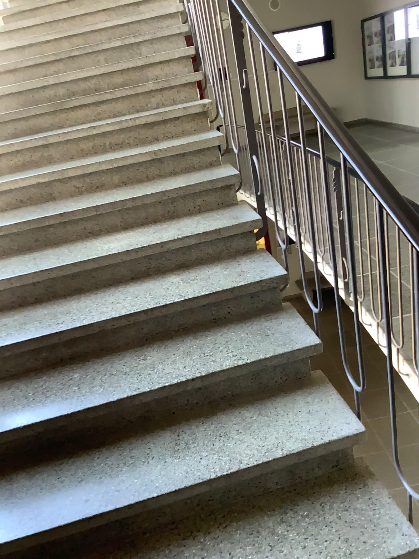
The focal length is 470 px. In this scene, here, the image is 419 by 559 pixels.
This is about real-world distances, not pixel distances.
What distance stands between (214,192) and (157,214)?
31cm

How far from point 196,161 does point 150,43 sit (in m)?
1.28

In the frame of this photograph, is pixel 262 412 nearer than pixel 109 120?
Yes

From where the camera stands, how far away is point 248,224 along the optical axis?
84.3 inches

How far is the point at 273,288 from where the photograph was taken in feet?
6.31

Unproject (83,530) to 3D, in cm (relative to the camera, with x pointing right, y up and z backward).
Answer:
(-38, -78, -142)

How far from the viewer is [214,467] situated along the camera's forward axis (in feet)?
4.70

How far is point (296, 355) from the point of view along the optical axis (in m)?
1.69

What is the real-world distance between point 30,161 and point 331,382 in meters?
2.09

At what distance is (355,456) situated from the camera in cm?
154

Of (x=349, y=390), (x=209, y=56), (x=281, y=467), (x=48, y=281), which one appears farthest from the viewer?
(x=209, y=56)

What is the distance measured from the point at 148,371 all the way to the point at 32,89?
7.81 feet

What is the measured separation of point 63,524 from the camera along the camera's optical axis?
1.37 metres

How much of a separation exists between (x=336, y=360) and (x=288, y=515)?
57 centimetres

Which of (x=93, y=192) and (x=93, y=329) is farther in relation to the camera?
(x=93, y=192)

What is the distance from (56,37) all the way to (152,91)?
1.22m

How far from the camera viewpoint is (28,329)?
6.02 ft

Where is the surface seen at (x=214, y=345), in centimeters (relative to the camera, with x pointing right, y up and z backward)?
(2, -27, -178)

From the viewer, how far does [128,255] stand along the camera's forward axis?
2.06m

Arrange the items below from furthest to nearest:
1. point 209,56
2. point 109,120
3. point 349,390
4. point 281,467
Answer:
1. point 109,120
2. point 209,56
3. point 349,390
4. point 281,467

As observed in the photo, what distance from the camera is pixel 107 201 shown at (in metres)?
2.33

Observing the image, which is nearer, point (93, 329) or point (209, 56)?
point (93, 329)

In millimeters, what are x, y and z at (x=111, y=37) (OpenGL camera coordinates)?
(-722, 1754, -3459)
